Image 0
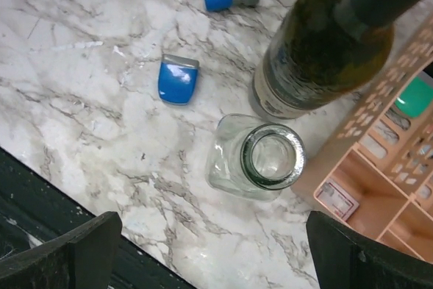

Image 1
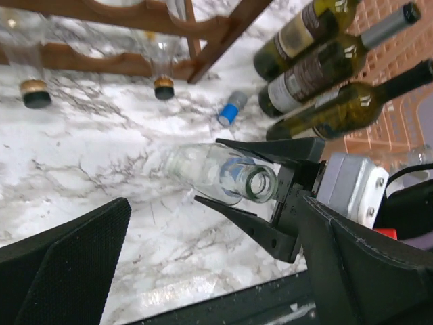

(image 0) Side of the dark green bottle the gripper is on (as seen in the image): left
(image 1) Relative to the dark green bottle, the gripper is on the left.
